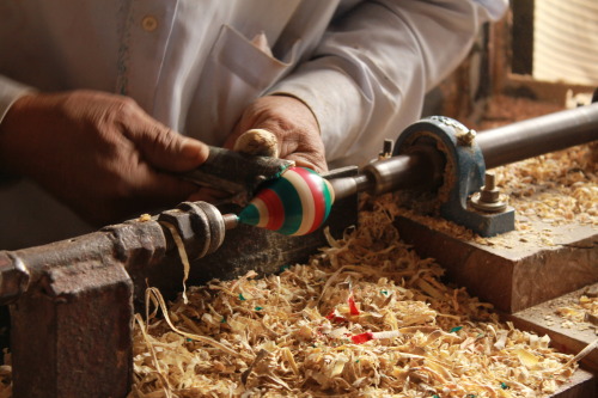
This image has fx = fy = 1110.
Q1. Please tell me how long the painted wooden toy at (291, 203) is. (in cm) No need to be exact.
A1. about 7 cm

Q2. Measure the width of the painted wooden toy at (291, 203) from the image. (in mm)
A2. about 48 mm

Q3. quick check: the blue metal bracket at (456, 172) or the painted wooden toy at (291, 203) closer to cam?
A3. the painted wooden toy

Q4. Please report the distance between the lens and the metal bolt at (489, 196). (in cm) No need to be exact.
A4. about 96 cm

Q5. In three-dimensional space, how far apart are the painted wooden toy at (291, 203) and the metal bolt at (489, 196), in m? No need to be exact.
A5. about 0.21 m

